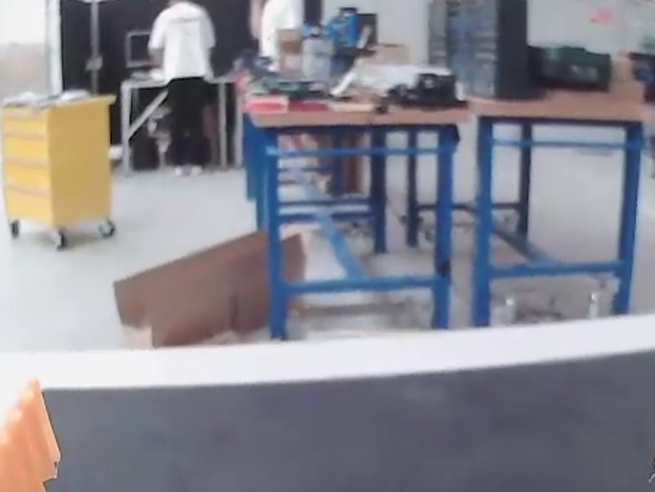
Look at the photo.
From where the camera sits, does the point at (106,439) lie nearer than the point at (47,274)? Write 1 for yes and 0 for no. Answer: 1
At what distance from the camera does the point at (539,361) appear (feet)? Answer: roughly 3.3 feet
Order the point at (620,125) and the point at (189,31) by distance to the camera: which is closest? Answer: the point at (620,125)
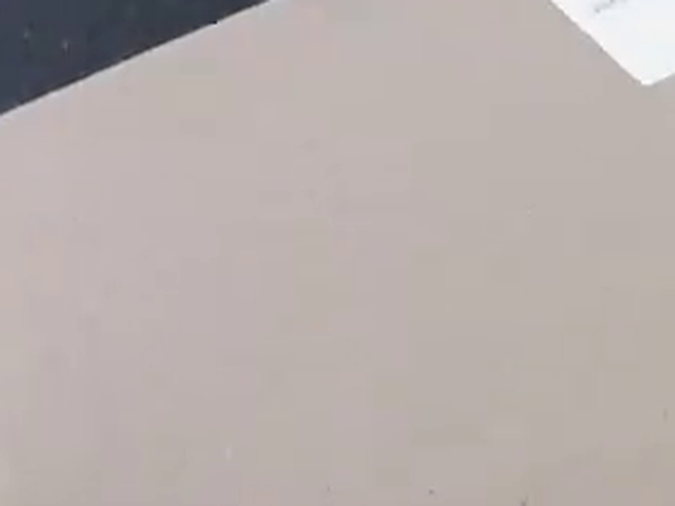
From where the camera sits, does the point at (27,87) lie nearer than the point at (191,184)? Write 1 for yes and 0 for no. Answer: 0
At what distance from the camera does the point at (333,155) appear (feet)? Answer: roughly 0.6 feet
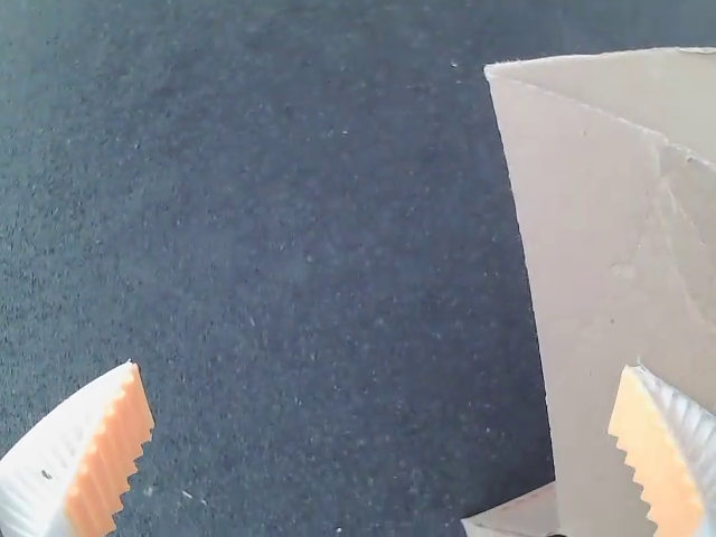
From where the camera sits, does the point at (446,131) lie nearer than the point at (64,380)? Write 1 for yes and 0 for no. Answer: 0
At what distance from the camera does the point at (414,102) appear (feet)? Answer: roughly 1.0 feet
